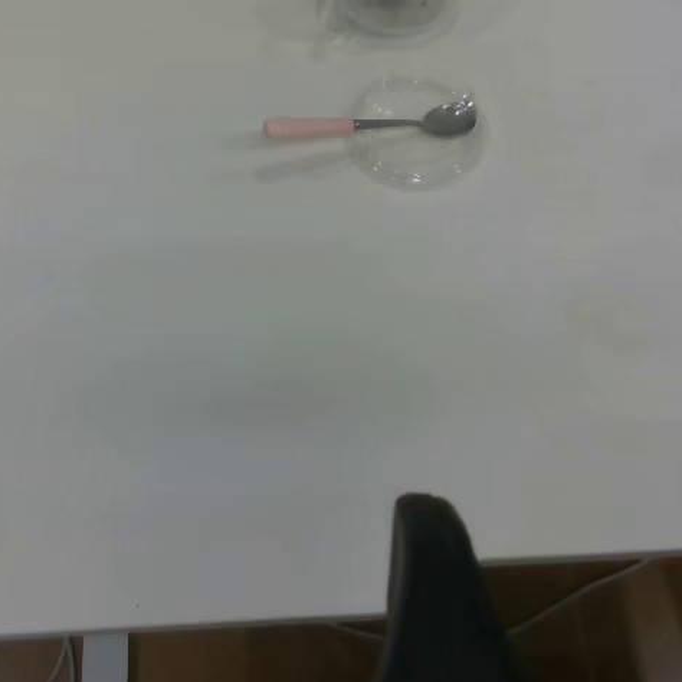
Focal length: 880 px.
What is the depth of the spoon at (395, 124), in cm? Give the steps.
True span ≈ 13.6 cm
Opposite edges: (265, 136), (476, 117)
Apparent span = √((476 − 265)² + (136 − 117)²) = 212 px
Depth = focal length × true span / apparent span = 880 × 13.6 / 212 = 56.5 cm
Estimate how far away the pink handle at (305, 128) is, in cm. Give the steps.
True span ≈ 5.7 cm
Opposite edges: (264, 128), (353, 128)
Apparent span = 353 − 264 = 89 px
Depth = focal length × true span / apparent span = 880 × 5.7 / 89 = 56.4 cm
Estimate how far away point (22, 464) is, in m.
0.479
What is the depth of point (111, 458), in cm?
48.0
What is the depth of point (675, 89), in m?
0.577
